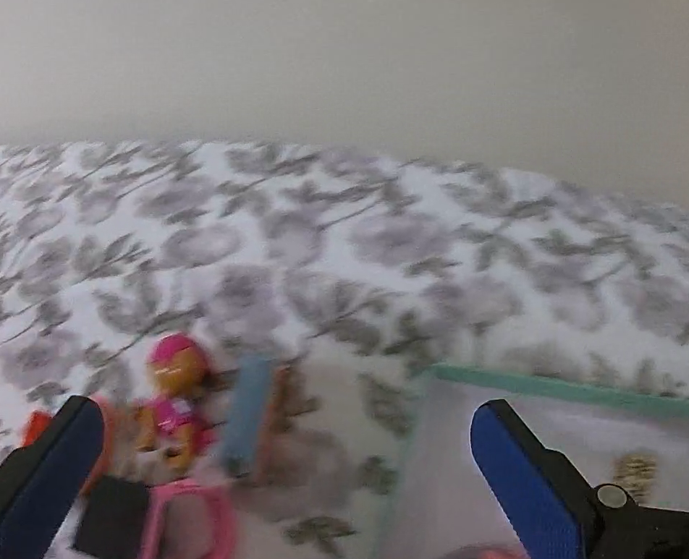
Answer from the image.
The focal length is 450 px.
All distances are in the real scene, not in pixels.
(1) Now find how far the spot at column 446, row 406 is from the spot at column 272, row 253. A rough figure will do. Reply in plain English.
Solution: Going straight from the spot at column 272, row 253 to the spot at column 446, row 406 covers 169 mm.
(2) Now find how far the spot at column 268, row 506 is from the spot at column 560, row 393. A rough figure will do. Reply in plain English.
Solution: Going straight from the spot at column 560, row 393 to the spot at column 268, row 506 covers 170 mm.
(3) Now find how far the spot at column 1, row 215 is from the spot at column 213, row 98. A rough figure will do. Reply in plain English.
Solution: Going straight from the spot at column 213, row 98 to the spot at column 1, row 215 covers 286 mm.
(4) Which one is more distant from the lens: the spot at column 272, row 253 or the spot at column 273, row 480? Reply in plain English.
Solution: Checking the spot at column 272, row 253 against the spot at column 273, row 480, the farther from the camera turns out to be the spot at column 272, row 253.
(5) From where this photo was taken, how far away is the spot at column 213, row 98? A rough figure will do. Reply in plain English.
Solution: The spot at column 213, row 98 has a depth from the camera of 425 mm.
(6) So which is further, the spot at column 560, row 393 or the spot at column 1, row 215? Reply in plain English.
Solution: As for the spot at column 560, row 393 and the spot at column 1, row 215, the farther away is the spot at column 1, row 215.
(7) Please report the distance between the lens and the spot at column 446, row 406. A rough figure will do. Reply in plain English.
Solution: The distance between the lens and the spot at column 446, row 406 is 242 mm.
